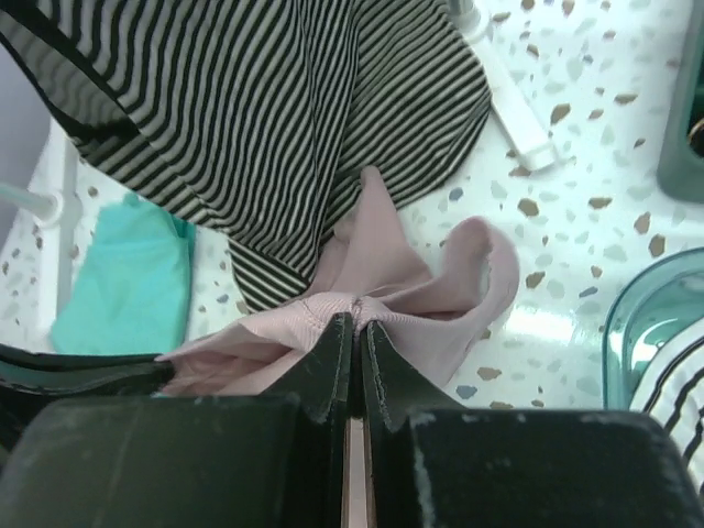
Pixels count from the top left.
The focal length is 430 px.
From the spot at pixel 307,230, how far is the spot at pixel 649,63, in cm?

36.5

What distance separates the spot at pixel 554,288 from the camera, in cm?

39.3

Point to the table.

572,165

